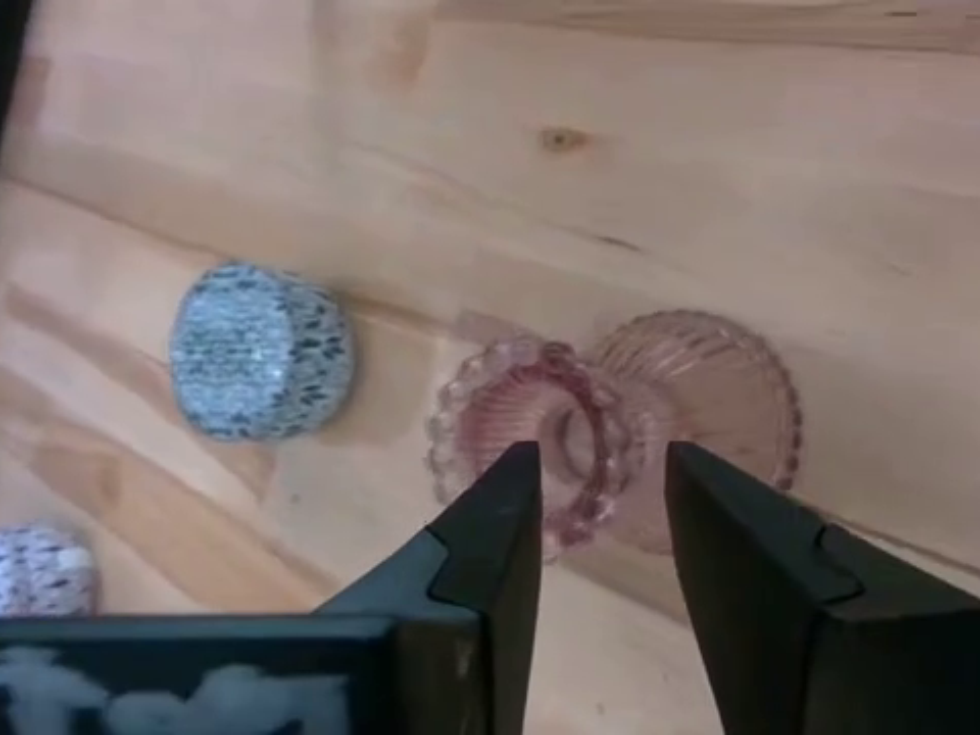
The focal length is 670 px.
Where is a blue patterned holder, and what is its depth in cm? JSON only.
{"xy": [260, 350], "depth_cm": 21.3}
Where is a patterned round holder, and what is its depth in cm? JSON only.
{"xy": [19, 568], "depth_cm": 28.4}
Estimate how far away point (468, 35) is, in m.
0.235
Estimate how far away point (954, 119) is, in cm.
16.4
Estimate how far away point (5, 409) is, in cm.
36.2
